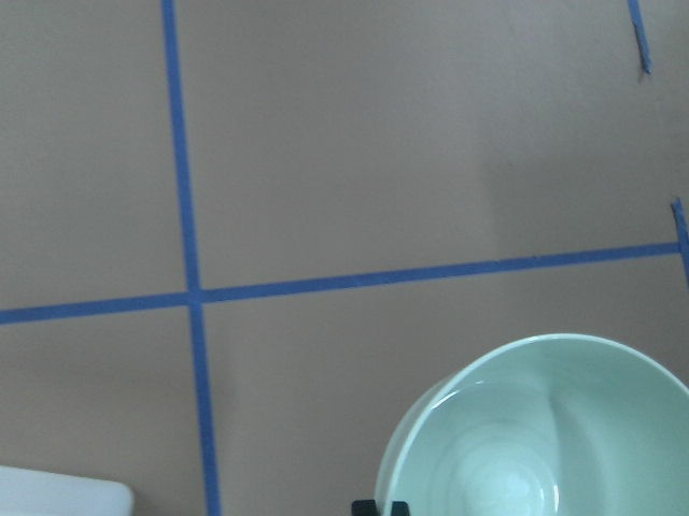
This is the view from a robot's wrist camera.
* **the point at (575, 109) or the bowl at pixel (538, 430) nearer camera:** the bowl at pixel (538, 430)
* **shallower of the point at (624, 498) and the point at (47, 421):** the point at (624, 498)
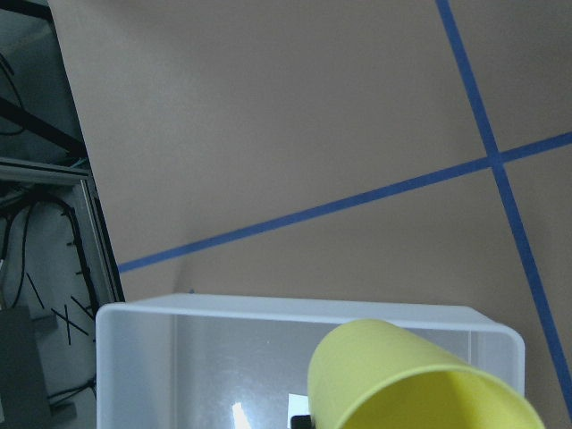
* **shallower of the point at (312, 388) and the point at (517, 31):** the point at (312, 388)
